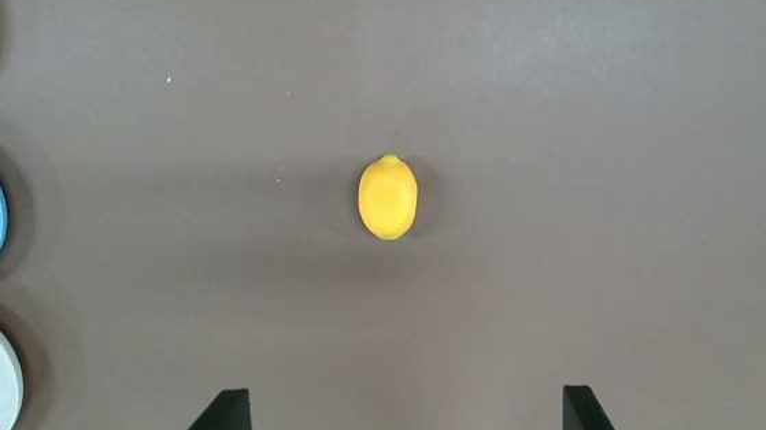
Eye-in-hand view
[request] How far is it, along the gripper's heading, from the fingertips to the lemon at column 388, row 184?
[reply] 38.4 cm
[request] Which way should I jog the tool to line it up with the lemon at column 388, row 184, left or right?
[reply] left
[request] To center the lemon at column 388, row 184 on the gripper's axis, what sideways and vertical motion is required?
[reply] left by 4.0 cm, then up by 3.5 cm
